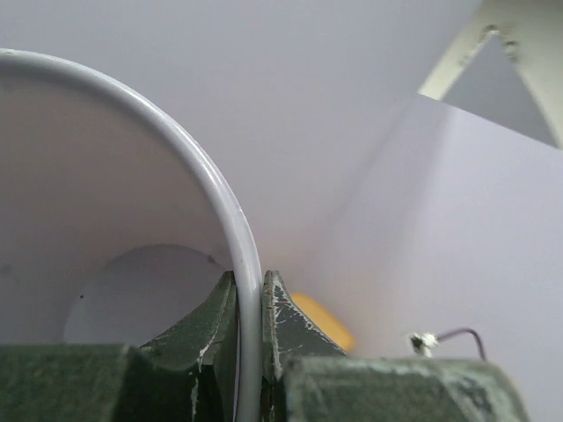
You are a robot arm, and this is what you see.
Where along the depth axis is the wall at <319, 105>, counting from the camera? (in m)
Roughly 0.851 m.
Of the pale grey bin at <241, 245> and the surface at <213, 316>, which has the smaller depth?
The surface at <213, 316>.
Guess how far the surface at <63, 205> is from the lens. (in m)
Roughly 0.191 m.
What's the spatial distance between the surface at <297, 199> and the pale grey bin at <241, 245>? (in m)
Roughly 0.834 m.
